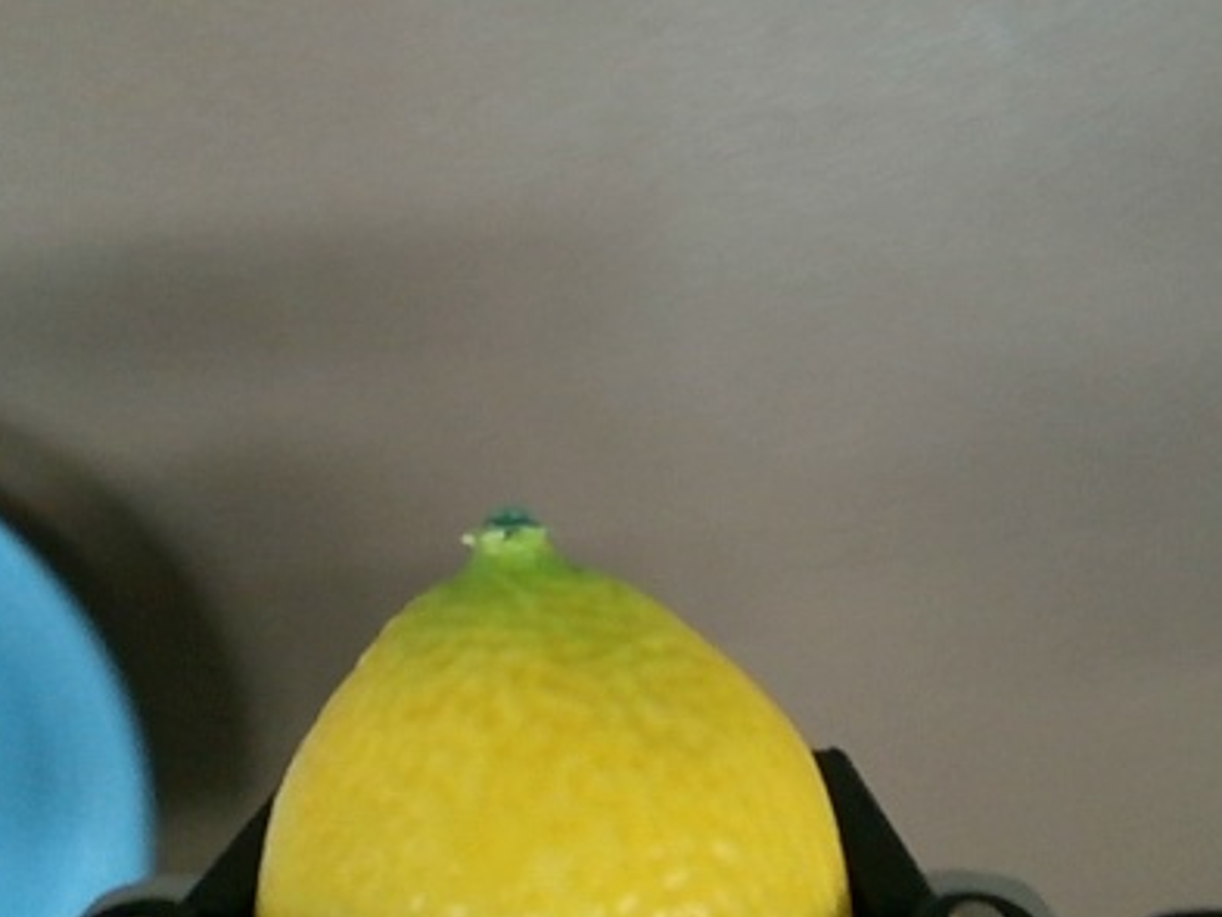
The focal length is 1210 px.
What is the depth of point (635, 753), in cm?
10.5
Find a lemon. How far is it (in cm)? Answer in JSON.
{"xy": [551, 865], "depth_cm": 9.8}
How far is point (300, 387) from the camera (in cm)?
28.7
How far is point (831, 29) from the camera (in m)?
0.287
